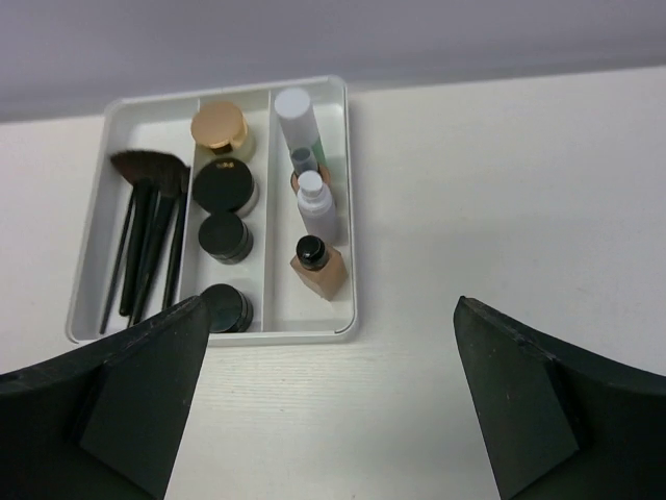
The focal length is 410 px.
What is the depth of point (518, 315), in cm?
36.4
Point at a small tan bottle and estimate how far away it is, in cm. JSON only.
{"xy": [317, 263], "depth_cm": 31.0}
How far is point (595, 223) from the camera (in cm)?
38.3
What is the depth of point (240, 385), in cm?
37.3
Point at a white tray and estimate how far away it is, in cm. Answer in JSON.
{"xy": [292, 315], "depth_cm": 38.6}
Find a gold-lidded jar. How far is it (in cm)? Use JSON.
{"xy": [221, 129], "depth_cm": 41.6}
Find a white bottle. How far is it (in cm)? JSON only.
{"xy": [315, 198], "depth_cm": 31.9}
